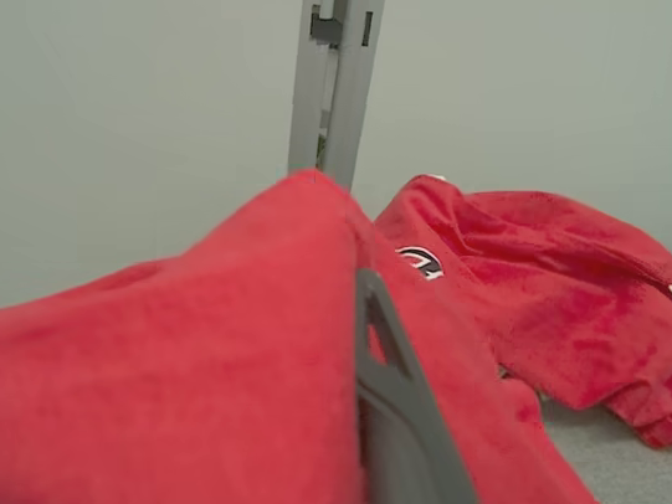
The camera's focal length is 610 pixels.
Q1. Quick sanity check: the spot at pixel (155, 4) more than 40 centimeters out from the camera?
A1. Yes

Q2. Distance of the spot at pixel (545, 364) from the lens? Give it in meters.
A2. From the lens, the spot at pixel (545, 364) is about 0.320 meters away.

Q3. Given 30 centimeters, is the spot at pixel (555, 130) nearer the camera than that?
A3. No

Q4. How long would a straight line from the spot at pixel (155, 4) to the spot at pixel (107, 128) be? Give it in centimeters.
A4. In the real scene, the spot at pixel (155, 4) and the spot at pixel (107, 128) are separated by 13.4 centimeters, point to point.

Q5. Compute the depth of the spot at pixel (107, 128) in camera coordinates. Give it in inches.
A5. In camera coordinates, the spot at pixel (107, 128) has a depth of 24.0 inches.

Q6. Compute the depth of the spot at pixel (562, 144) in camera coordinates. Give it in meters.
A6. From the lens, the spot at pixel (562, 144) is about 0.755 meters away.

